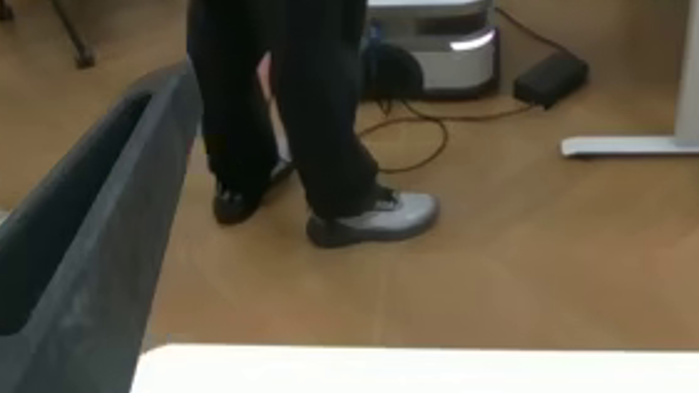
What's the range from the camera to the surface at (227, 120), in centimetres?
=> 167.1 centimetres or so.
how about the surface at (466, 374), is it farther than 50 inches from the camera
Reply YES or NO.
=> NO
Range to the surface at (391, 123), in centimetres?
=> Maybe 205.6 centimetres.
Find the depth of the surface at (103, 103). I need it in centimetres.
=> The camera is 231.6 centimetres from the surface at (103, 103).
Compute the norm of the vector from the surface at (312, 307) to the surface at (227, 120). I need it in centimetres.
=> Approximately 41.4 centimetres.
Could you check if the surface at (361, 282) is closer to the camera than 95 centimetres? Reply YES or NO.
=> NO
